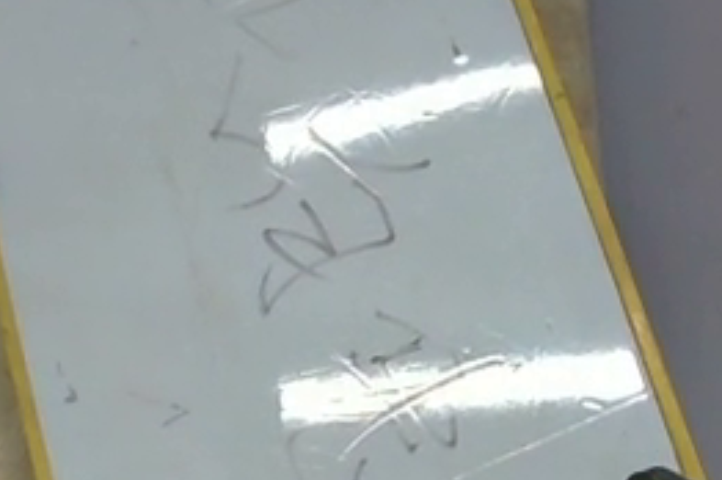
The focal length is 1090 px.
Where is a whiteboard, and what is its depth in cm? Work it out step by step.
Position in the image: (334, 368)
Opposite edges: (19, 366), (587, 209)
Size in pixels = √((587 − 19)² + (366 − 209)²) = 589 px
Real size ≈ 20.3 cm
Depth = focal length × real size / size in pixels = 1090 × 20.3 / 589 = 37.6 cm
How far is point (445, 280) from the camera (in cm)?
35.8
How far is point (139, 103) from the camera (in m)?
0.391
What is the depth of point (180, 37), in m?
0.392
